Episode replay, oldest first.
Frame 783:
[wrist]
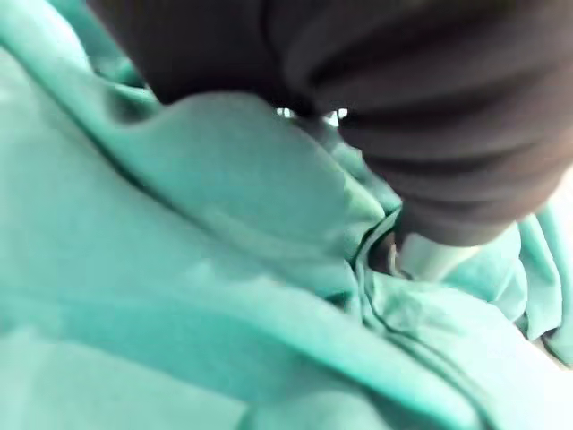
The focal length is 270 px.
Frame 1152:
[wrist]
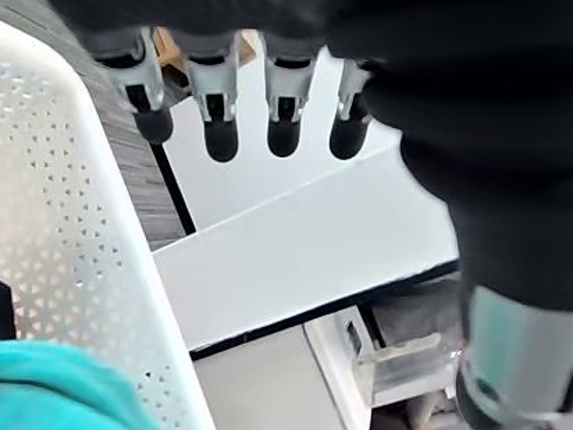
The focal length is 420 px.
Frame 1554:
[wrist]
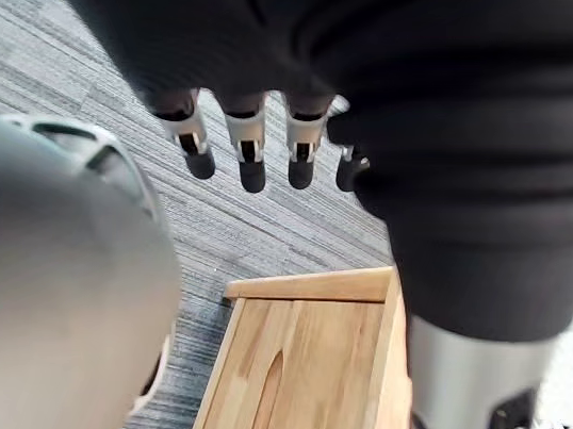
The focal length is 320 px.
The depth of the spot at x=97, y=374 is 8 cm.
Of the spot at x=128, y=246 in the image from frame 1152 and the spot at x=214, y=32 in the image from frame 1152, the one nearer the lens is the spot at x=214, y=32 in the image from frame 1152.
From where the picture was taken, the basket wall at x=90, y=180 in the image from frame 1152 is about 24 cm away.
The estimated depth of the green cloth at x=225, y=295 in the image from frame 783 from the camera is 7 cm.
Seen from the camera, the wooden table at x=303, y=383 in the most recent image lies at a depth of 33 cm.
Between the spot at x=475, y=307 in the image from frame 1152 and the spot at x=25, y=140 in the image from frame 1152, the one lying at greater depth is the spot at x=25, y=140 in the image from frame 1152.
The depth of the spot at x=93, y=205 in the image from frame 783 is 8 cm.
